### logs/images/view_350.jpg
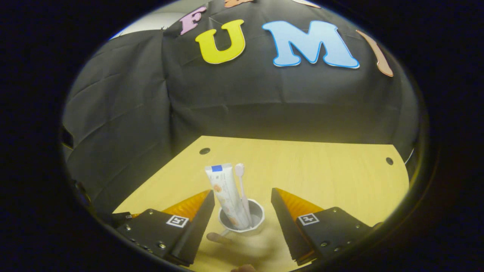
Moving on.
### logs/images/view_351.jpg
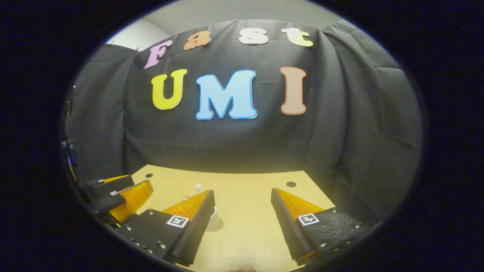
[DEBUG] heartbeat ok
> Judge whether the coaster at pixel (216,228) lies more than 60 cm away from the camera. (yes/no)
no
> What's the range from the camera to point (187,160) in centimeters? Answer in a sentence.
Point (187,160) has a depth from the camera of 71.8 cm.
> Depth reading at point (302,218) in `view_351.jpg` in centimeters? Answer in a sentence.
The picture puts point (302,218) in `view_351.jpg` at a depth of 6.6 cm.
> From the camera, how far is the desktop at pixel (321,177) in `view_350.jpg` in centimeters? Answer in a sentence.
The distance between the lens and the desktop at pixel (321,177) in `view_350.jpg` is 29.4 cm.
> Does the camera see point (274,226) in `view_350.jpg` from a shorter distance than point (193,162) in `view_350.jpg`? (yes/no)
yes
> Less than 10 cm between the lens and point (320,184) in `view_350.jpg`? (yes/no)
no
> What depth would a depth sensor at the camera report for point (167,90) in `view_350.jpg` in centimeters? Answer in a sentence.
The camera is separated from point (167,90) in `view_350.jpg` by 69.9 cm.
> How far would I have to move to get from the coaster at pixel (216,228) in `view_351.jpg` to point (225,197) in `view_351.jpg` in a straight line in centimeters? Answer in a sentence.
From the coaster at pixel (216,228) in `view_351.jpg` to point (225,197) in `view_351.jpg` it is 18.7 cm.
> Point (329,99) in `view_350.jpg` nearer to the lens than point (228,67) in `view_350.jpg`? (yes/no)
yes
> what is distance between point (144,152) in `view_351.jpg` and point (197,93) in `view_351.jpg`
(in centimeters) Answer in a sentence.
The direct distance between point (144,152) in `view_351.jpg` and point (197,93) in `view_351.jpg` works out to 65.1 cm.
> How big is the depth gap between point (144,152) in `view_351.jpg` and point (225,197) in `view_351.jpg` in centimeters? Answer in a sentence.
The extra depth of point (144,152) in `view_351.jpg` over point (225,197) in `view_351.jpg` is 22.5 cm.
